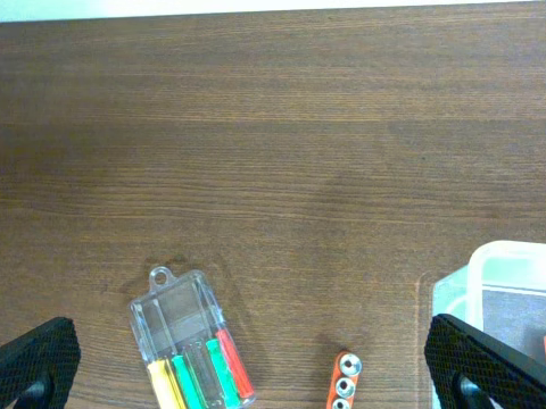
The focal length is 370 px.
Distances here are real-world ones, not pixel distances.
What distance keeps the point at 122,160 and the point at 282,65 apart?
7.80 inches

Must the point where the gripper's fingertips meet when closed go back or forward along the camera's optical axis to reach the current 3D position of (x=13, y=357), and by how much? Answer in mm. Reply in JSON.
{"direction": "back", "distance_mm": 26}

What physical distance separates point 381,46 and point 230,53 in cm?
16.4

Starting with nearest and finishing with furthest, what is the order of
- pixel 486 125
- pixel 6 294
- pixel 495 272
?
pixel 495 272
pixel 6 294
pixel 486 125

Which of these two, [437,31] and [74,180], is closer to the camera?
[74,180]

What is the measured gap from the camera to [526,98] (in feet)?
1.218

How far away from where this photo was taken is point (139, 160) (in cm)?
37.0

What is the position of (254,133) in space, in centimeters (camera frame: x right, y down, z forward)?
(-1.9, -7.2, 37.4)

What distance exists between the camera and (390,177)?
13.78 inches

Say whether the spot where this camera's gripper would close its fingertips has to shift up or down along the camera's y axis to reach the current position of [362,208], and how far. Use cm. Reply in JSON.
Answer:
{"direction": "up", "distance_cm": 3.0}

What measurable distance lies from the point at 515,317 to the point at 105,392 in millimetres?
341

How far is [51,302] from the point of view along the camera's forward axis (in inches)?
12.81

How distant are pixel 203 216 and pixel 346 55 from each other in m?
0.231

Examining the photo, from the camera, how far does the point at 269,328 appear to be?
0.310 m

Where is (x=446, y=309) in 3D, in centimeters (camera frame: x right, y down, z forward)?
(14.2, 8.6, 30.8)

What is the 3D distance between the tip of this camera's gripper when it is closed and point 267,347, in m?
0.226

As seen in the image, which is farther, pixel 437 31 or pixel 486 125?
pixel 437 31

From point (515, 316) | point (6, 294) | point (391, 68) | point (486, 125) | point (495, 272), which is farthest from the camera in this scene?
point (391, 68)

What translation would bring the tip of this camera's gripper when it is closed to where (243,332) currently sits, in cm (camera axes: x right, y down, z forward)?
(-1.9, 7.4, 21.5)

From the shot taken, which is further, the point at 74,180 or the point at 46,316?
the point at 74,180

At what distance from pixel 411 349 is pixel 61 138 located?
1.299ft

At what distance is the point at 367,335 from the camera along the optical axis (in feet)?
0.999

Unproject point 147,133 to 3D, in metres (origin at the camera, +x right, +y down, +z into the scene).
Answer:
(-0.132, -0.074, 0.381)

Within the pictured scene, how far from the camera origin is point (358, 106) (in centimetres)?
37.8

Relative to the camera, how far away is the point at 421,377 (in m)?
0.292

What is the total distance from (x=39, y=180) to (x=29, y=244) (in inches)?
2.71

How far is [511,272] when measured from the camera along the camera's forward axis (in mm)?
252
